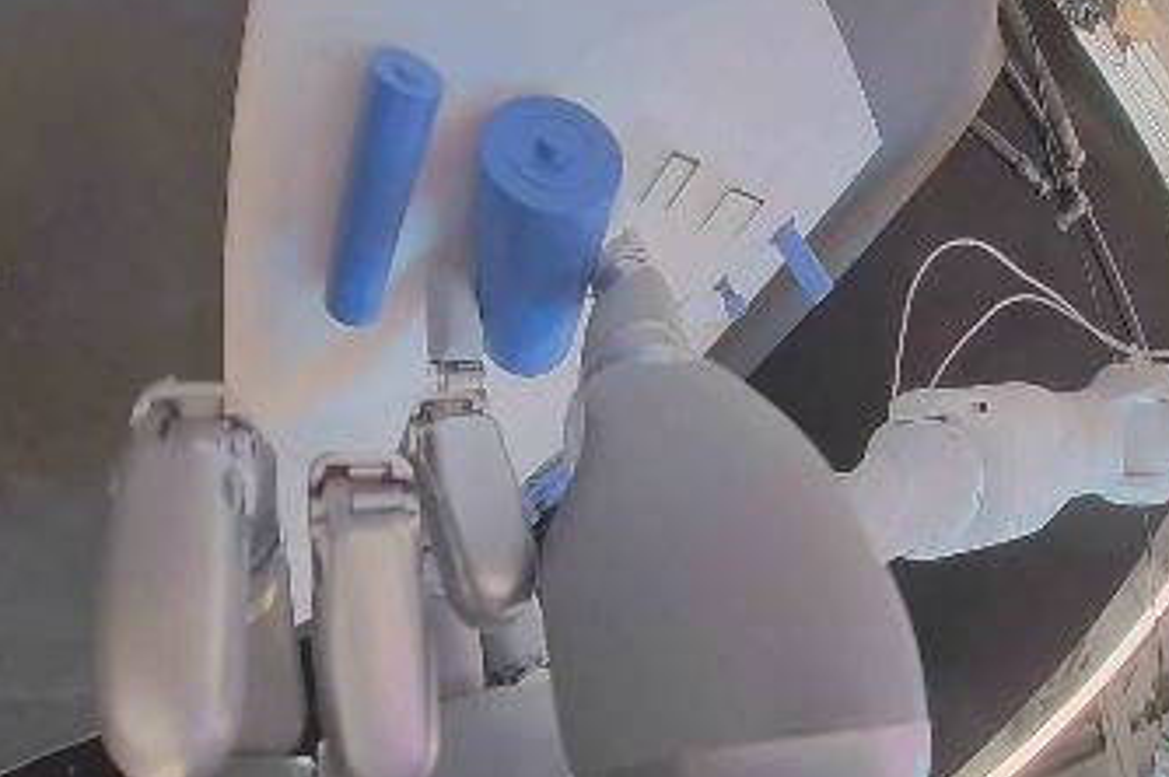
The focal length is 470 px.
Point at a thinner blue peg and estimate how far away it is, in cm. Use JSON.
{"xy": [383, 190], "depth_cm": 8.1}
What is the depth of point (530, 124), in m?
0.10
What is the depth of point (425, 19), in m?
0.07
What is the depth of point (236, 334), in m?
0.10
